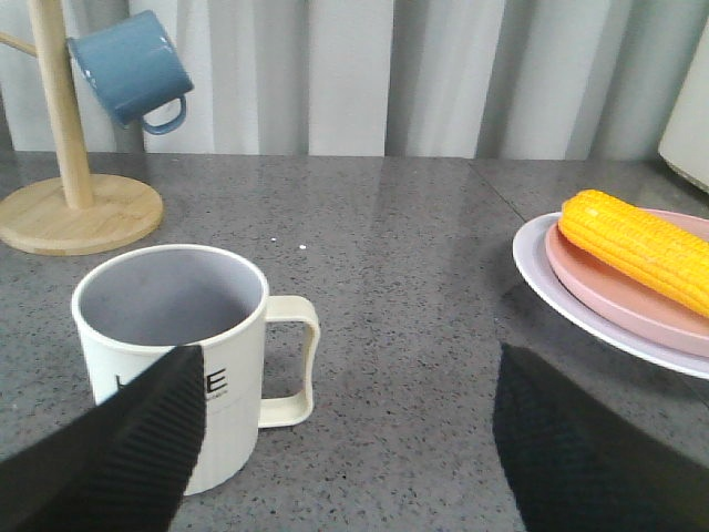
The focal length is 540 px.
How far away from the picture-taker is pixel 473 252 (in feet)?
1.636

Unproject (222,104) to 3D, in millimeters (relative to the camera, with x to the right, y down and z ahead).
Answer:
(-143, -164, 606)

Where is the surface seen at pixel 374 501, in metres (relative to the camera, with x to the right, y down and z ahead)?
(0.012, 0.124, 0.275)

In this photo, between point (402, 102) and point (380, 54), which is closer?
point (380, 54)

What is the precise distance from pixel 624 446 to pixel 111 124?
629mm

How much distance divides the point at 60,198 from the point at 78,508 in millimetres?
481

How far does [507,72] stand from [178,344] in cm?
55.6

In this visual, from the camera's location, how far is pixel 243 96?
0.612 metres

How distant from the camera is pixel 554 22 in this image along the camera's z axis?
2.109ft

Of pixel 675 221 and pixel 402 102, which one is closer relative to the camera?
pixel 675 221

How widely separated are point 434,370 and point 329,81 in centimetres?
39.0

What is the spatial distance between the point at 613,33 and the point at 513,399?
27.17 inches

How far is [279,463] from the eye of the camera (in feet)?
0.947

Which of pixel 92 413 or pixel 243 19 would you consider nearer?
pixel 92 413

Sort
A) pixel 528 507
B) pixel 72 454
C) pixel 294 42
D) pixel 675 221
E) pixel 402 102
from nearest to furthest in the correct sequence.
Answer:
pixel 72 454 < pixel 528 507 < pixel 675 221 < pixel 294 42 < pixel 402 102

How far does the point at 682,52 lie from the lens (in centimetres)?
68.5

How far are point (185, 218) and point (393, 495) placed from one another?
31.8 cm

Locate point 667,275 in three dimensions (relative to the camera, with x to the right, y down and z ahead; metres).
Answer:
(0.220, 0.015, 0.383)

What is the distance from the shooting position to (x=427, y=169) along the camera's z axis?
0.660 m

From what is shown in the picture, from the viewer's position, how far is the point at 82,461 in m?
0.070

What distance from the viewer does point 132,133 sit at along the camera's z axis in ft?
2.004

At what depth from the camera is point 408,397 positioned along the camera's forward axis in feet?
1.109

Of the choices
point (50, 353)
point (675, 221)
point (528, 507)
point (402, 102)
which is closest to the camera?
point (528, 507)
